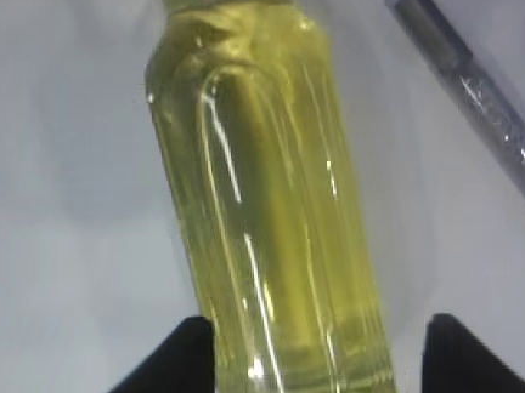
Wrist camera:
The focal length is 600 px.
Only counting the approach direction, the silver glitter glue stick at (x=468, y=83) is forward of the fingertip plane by 4.8 inches.
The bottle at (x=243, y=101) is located 3.4 inches from the end effector's fingertips.
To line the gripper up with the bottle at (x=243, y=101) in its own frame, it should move 0.9 inches to the left and 1.4 inches up.
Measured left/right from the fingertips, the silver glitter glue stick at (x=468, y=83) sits 2.2 inches to the right.
